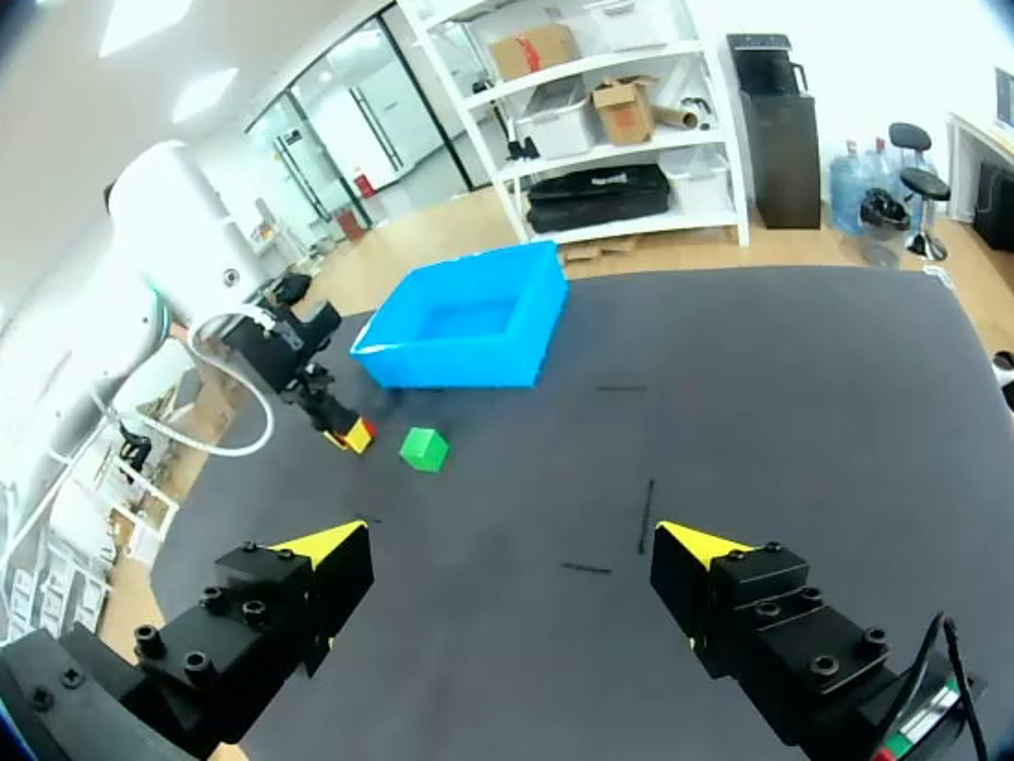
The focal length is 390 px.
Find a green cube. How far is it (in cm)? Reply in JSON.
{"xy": [424, 448], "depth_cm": 35.0}
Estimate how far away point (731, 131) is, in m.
1.141
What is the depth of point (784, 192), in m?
1.334
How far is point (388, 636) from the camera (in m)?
0.263
